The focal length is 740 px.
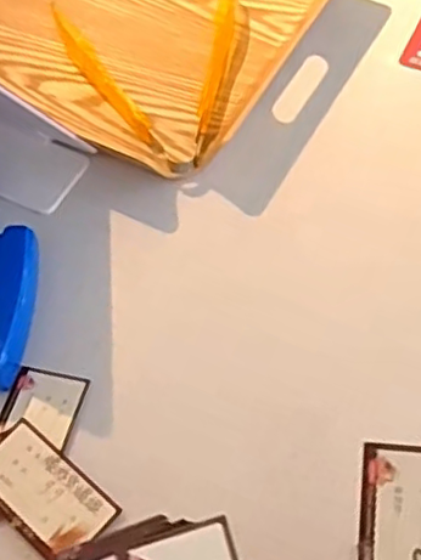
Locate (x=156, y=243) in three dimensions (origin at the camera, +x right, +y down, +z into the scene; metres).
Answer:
(-0.039, -0.026, 0.538)

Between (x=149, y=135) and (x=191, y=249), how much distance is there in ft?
0.342

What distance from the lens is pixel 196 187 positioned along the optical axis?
1.832ft

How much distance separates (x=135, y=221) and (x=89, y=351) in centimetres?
11.1

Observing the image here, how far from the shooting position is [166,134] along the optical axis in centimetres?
57.9

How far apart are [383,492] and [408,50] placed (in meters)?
0.435

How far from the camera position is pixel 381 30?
648mm

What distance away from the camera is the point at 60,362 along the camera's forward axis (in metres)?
0.483

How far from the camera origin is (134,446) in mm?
453

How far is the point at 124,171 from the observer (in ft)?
1.857

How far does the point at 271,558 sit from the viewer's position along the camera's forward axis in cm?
41.6

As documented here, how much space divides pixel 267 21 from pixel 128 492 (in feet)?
1.392

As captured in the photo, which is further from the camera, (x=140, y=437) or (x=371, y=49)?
(x=371, y=49)

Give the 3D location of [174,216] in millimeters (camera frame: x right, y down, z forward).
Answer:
(-27, -47, 550)

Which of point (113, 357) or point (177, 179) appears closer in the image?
point (113, 357)

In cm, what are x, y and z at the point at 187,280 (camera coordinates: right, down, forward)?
(-1.6, 0.0, 52.2)

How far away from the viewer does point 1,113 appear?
60.7 cm

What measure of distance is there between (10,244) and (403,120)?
0.320 meters

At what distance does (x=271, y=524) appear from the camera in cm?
42.9

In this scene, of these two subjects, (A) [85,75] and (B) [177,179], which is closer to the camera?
(B) [177,179]

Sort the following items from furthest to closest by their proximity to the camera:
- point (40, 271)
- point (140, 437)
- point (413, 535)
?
1. point (40, 271)
2. point (140, 437)
3. point (413, 535)

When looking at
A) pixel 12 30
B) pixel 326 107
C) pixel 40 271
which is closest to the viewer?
pixel 40 271

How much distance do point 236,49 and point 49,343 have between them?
305 millimetres
